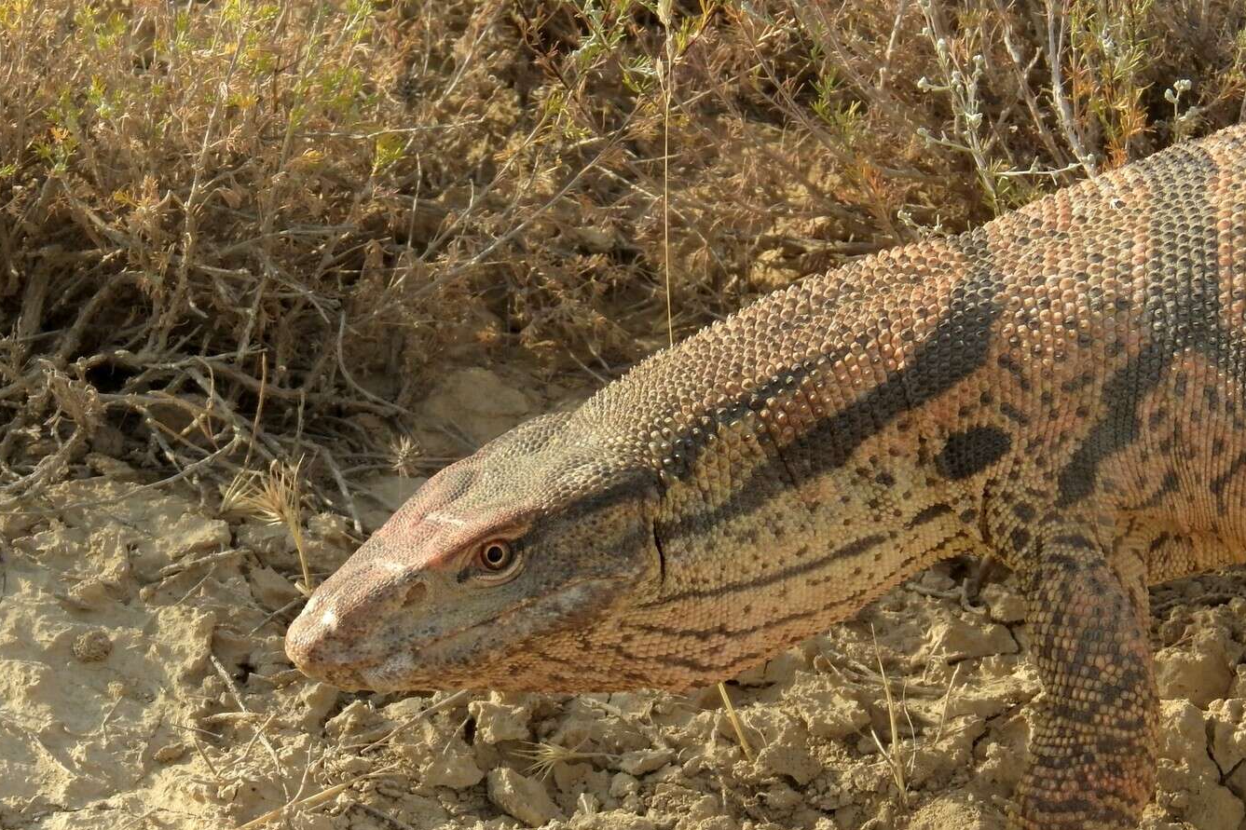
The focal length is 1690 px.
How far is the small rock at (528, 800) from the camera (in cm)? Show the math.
Opposite edges: (487, 774), (559, 816)
Actual size ≈ 25.4 cm
Apparent size = √((559 − 487)² + (816 − 774)²) = 83 px
Depth = focal length × actual size ÷ apparent size = 1690 × 25.4 ÷ 83 = 517.2 cm
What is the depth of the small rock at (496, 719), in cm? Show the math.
Opposite edges: (470, 715), (530, 715)
Actual size ≈ 18.9 cm
Apparent size = 530 − 470 = 60 px
Depth = focal length × actual size ÷ apparent size = 1690 × 18.9 ÷ 60 = 532.3 cm
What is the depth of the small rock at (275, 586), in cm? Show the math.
Opposite edges: (251, 568), (300, 603)
Actual size ≈ 20.4 cm
Apparent size = √((300 − 251)² + (603 − 568)²) = 60 px
Depth = focal length × actual size ÷ apparent size = 1690 × 20.4 ÷ 60 = 574.6 cm
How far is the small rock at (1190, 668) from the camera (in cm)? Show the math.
Opposite edges: (1203, 628), (1203, 708)
Actual size ≈ 26.1 cm
Apparent size = 708 − 628 = 80 px
Depth = focal length × actual size ÷ apparent size = 1690 × 26.1 ÷ 80 = 551.4 cm
